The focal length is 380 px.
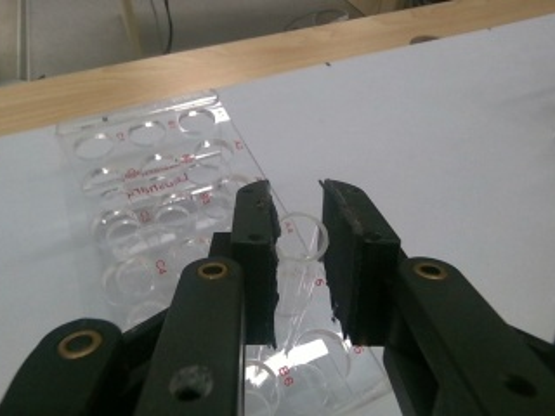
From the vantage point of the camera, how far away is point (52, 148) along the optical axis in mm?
256

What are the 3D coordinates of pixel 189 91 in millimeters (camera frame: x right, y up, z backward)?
(-80, 107, -339)

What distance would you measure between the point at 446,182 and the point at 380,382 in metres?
0.147

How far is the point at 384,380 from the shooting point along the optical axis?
0.177 m

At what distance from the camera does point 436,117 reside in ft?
1.008

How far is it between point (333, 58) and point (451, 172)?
19.0 cm

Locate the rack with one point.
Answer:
[151, 186]

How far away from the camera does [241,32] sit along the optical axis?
5.676 feet

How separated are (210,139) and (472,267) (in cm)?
18.7

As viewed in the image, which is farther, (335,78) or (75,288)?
(335,78)

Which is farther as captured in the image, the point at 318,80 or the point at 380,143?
the point at 318,80

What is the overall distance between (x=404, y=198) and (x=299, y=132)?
90 millimetres

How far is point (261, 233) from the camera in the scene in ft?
0.275

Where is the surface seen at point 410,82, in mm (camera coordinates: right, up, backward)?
(116, 110, -335)

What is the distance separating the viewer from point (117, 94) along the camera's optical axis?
32.9cm

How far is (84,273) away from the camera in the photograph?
0.200 metres

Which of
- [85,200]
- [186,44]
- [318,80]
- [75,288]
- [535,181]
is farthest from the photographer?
[186,44]

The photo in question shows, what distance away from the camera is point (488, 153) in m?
0.284
